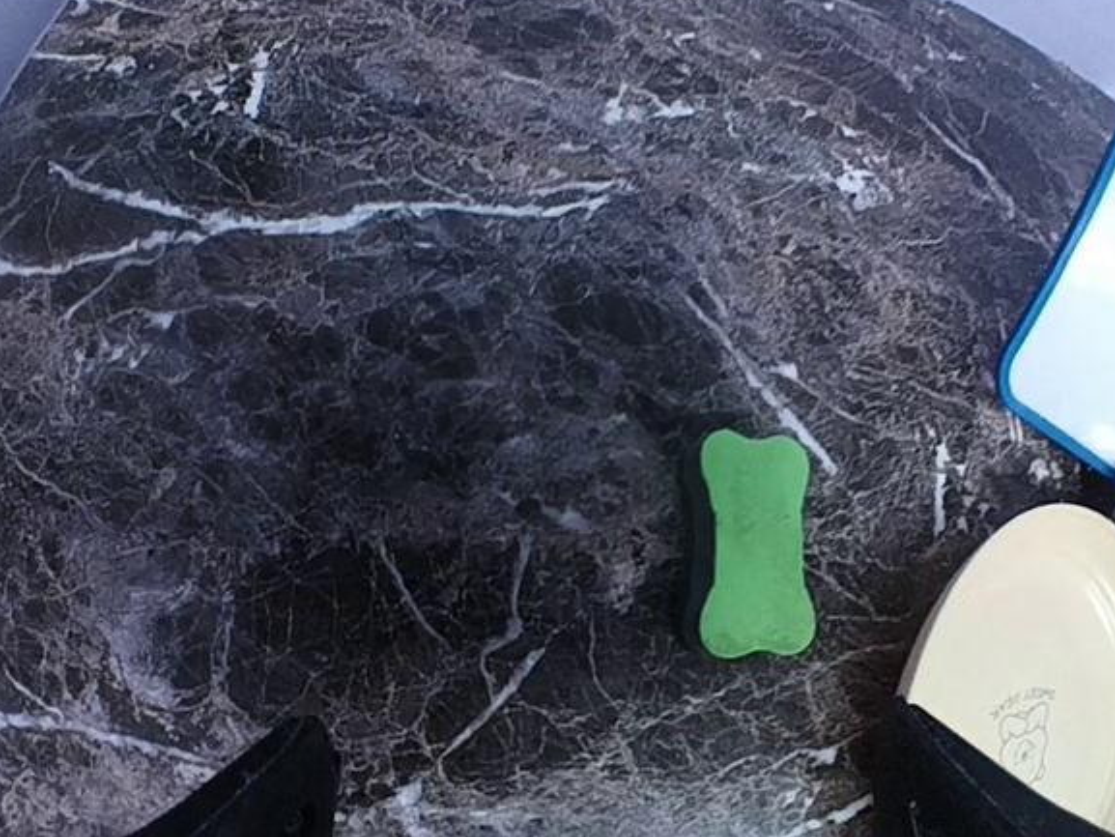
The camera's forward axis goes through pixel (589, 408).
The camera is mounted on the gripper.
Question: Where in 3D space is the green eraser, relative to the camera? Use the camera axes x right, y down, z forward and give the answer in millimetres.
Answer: (48, 58, 188)

